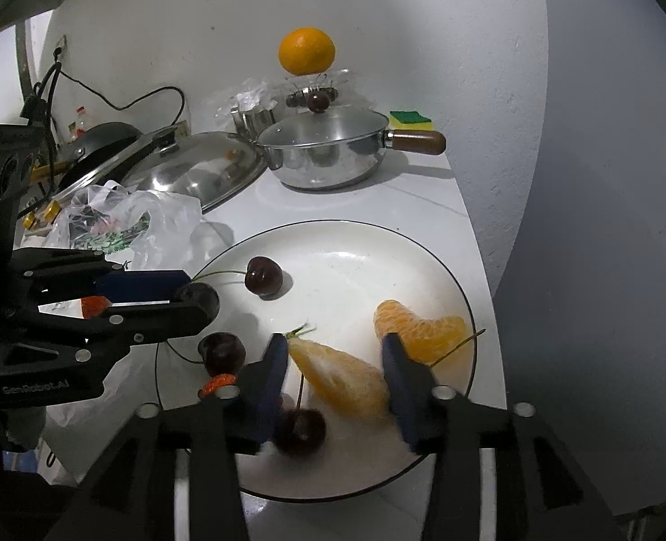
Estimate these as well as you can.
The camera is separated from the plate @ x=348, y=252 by 8.2 inches.
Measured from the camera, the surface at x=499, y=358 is 5.7 inches away.
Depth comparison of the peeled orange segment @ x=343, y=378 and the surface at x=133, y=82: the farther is the surface at x=133, y=82.
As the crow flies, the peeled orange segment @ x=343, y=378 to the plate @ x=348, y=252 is 4.3 inches.
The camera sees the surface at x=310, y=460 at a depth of 4.3 inches.
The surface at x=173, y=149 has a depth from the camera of 14.2 inches.
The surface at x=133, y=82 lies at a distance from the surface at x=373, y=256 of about 34.6 inches.
